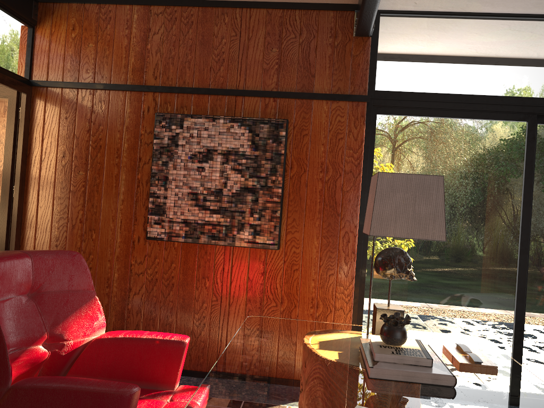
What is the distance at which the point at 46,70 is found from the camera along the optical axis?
11.0ft

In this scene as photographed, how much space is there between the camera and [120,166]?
3.30 metres

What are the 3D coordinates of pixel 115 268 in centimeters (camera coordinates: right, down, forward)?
(-109, 45, 329)

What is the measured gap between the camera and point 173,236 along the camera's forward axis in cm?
318

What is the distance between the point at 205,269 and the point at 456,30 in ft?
7.65

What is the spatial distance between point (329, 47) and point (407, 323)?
2.07 meters

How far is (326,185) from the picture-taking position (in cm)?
315

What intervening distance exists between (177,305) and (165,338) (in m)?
1.47

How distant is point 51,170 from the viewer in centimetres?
335

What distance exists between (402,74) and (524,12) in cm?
86

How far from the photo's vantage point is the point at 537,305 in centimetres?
312

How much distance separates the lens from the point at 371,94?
319cm

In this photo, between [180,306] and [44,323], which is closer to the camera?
[44,323]

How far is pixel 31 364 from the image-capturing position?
170 cm

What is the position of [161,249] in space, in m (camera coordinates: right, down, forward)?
(-0.76, 0.31, 3.25)

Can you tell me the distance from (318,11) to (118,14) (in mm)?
1404

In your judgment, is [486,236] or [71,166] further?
[71,166]

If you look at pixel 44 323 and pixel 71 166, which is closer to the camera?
pixel 44 323

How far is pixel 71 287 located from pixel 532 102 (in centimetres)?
295

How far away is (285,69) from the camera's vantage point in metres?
3.19

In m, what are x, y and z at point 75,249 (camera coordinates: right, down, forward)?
(-1.38, 0.32, 3.32)
